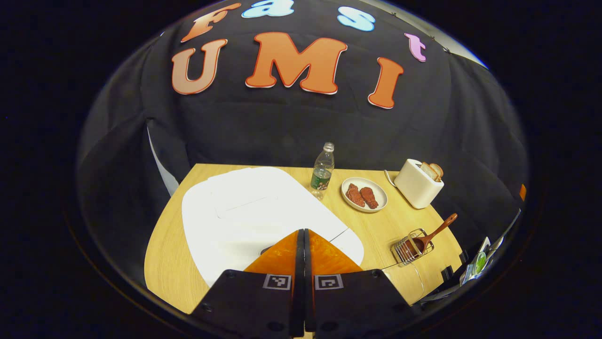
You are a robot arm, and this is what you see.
I'm trying to figure out if the surface at column 352, row 176 or the surface at column 301, row 283 is closer to the camera. Which?
(A) the surface at column 301, row 283
(B) the surface at column 352, row 176
(A) the surface at column 301, row 283
Estimate the real-world distance between the surface at column 301, row 283 and the surface at column 369, row 130.
(A) 156 centimeters
(B) 71 centimeters
(B) 71 centimeters
Tell me the distance between the camera and the surface at column 247, row 65.
(A) 62 centimeters
(B) 98 centimeters
(C) 39 centimeters
(D) 155 centimeters
(C) 39 centimeters
The surface at column 353, row 105: how much farther than the surface at column 324, row 60?
(A) 57 centimeters
(B) 14 centimeters
(C) 28 centimeters
(B) 14 centimeters
Can you tell if the surface at column 369, row 130 is more than 100 centimeters away from the camera?
(A) No
(B) Yes
(A) No
Tell me the distance between the camera and the surface at column 321, row 125.
(A) 136 centimeters
(B) 60 centimeters
(C) 40 centimeters
(D) 90 centimeters
(B) 60 centimeters
What is the Euclidean distance between the surface at column 324, row 60 and the surface at column 247, row 65?
(A) 47 centimeters
(B) 28 centimeters
(B) 28 centimeters
